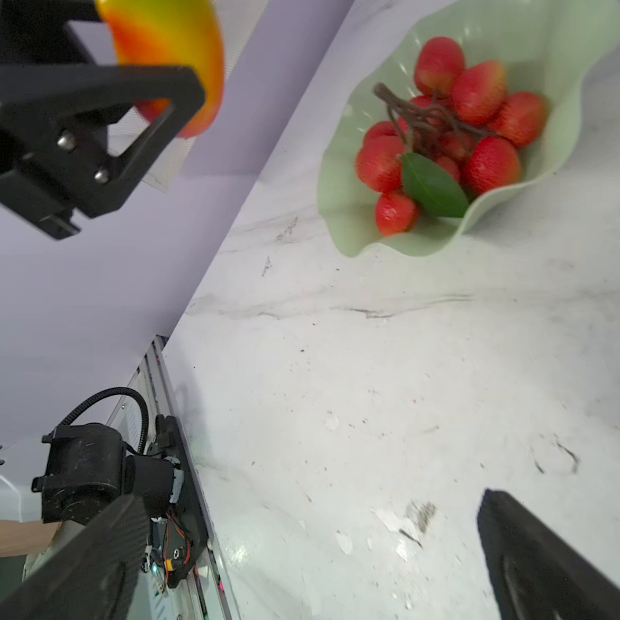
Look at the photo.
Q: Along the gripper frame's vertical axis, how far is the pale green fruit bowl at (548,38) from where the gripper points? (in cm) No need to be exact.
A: Up by 13 centimetres.
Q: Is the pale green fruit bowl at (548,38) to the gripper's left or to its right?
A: Right.
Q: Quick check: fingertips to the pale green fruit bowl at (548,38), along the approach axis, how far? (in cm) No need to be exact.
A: 23 centimetres.
